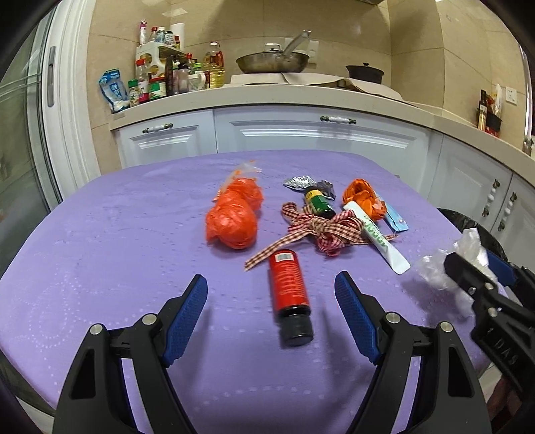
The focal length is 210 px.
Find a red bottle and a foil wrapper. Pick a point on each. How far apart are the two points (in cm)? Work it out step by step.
Red bottle: pixel (290, 300), depth: about 12.2 cm
Foil wrapper: pixel (298, 183), depth: about 29.0 cm
Gap across the image: about 11.1 cm
Depth gap = 29.0 - 12.2 = 16.8 cm
Total distance = sqrt(gap across the image^2 + depth gap^2) = sqrt(11.1^2 + 16.8^2) = 20.1 cm
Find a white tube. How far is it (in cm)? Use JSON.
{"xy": [394, 258], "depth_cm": 16.8}
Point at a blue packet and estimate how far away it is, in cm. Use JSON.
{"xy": [119, 97], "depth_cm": 49.0}
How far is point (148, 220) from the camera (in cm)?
23.1
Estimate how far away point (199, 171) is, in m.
0.365
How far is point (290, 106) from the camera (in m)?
0.545
